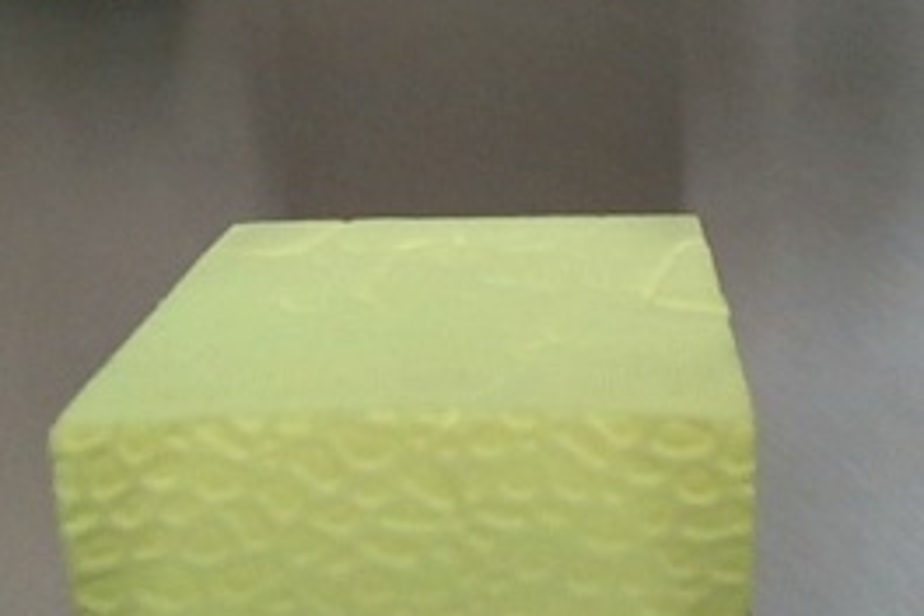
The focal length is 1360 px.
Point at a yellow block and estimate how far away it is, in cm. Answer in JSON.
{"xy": [404, 484], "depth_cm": 10.8}
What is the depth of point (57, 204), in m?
0.222
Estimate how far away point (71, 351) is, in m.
0.226
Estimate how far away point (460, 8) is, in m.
0.204
